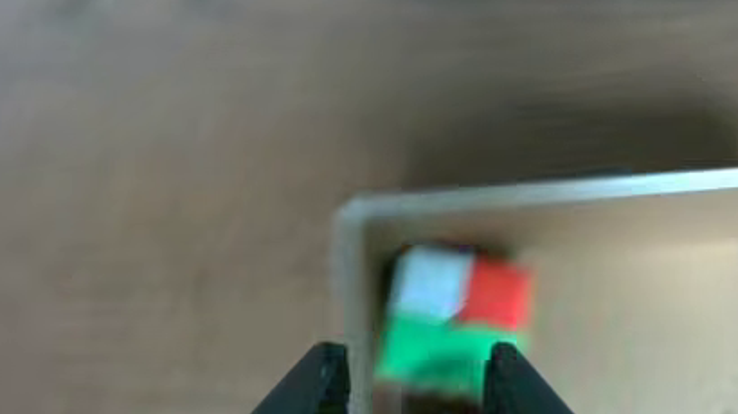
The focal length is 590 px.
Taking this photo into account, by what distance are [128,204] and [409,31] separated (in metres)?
0.175

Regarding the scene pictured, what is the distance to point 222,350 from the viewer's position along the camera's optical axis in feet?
0.922

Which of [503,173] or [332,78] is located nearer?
[503,173]

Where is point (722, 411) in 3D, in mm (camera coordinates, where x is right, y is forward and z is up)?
(149, 242, -86)

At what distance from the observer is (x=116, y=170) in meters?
0.317

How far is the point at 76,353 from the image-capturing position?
29.0cm

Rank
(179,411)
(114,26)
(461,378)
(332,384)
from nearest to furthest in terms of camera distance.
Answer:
1. (332,384)
2. (461,378)
3. (179,411)
4. (114,26)

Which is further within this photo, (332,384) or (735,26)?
(735,26)

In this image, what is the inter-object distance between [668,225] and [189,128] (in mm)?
240

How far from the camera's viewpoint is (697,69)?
0.946ft

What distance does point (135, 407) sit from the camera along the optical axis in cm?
27.9

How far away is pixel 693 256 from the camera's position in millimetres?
260

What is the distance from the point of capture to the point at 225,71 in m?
0.326

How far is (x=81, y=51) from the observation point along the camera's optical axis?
34.3cm

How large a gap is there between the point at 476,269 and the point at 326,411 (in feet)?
0.481

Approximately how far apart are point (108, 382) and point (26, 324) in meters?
0.054

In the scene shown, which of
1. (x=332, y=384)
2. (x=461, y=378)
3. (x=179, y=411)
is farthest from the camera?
(x=179, y=411)

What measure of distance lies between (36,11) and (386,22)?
213mm

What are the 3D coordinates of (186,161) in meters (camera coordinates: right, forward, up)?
(-0.096, 0.313, 0.025)

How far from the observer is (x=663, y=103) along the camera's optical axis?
28.6cm

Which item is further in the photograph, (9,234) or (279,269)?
(9,234)

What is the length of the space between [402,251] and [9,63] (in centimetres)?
26.9

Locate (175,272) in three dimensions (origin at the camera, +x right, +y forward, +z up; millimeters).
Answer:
(-94, 296, -32)
